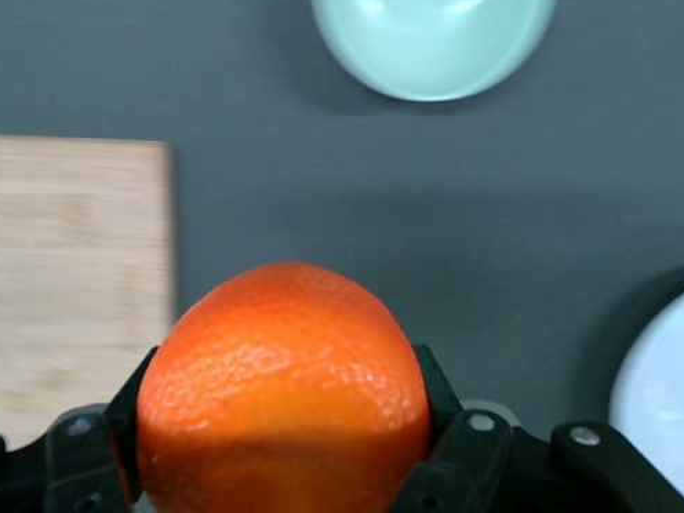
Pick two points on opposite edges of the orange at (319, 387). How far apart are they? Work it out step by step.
Actual size ≈ 6.5 cm
Edge pixels: (141, 387), (424, 387)
Size in the image = 424 - 141 = 283 px
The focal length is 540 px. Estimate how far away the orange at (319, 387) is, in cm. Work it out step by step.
Distance from the camera = focal length * actual size / size in the image = 540 * 6.5 / 283 = 12.4 cm
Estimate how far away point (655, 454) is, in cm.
43.5
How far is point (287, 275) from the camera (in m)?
0.137
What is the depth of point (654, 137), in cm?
39.9
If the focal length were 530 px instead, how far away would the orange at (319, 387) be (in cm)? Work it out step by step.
Distance from the camera = focal length * actual size / size in the image = 530 * 6.5 / 283 = 12.2 cm
